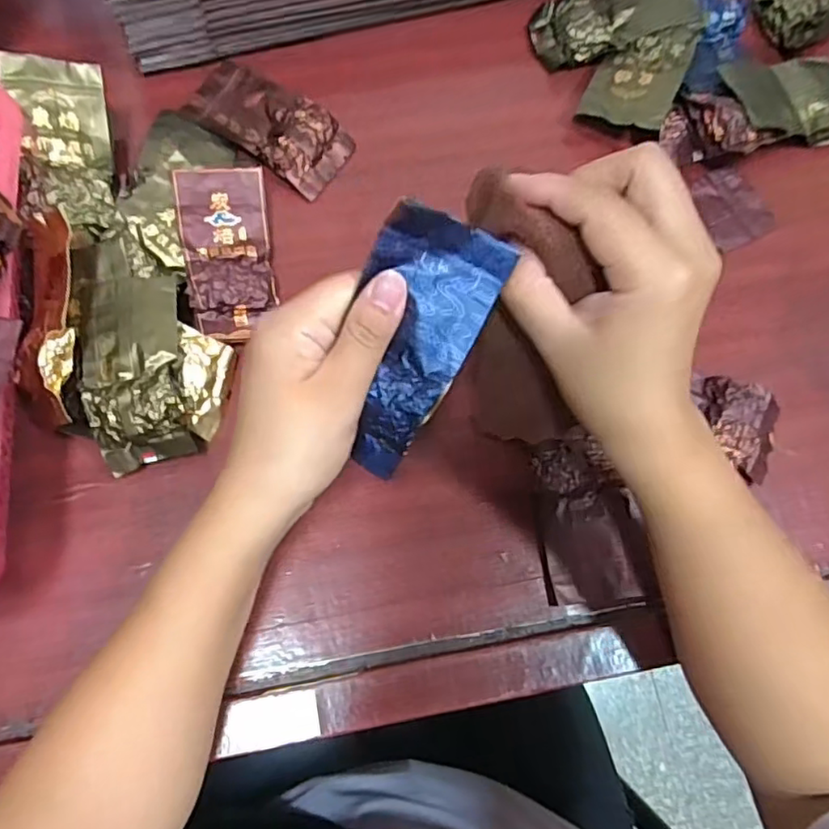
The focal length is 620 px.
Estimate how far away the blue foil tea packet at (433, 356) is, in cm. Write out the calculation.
Edge pixels: (479, 228), (357, 464)
Real size ≈ 11.4 cm
Size in the image = √((479 − 357)² + (464 − 228)²) = 266 px
Distance from the camera = focal length × real size / size in the image = 620 × 11.4 / 266 = 26.6 cm
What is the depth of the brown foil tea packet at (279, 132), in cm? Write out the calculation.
Edge pixels: (206, 76), (340, 171)
Real size ≈ 11.3 cm
Size in the image = √((340 − 206)² + (171 − 76)²) = 164 px
Distance from the camera = focal length × real size / size in the image = 620 × 11.3 / 164 = 42.7 cm
